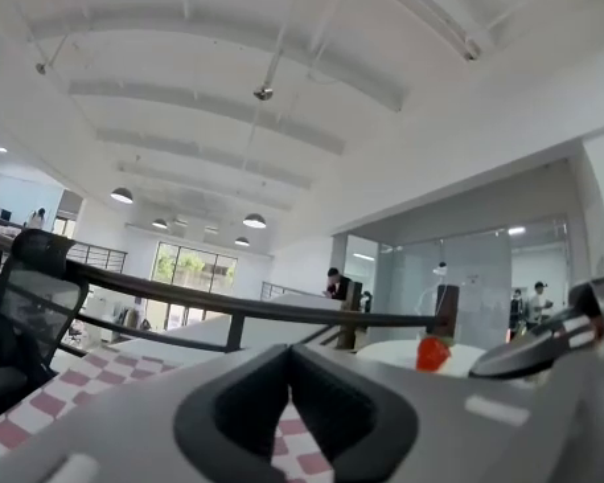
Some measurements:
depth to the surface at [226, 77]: 230 cm.
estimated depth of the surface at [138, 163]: 390 cm.
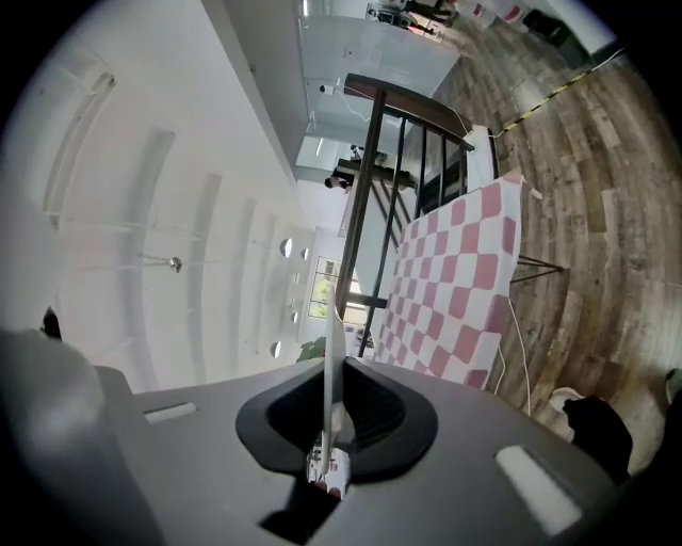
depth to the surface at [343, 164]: 222 cm.
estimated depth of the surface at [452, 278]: 43 cm.
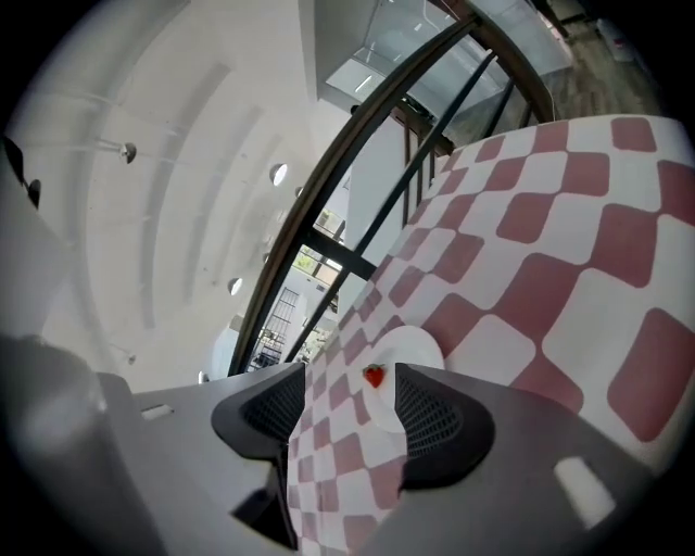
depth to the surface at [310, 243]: 48 cm.
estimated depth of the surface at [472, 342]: 16 cm.
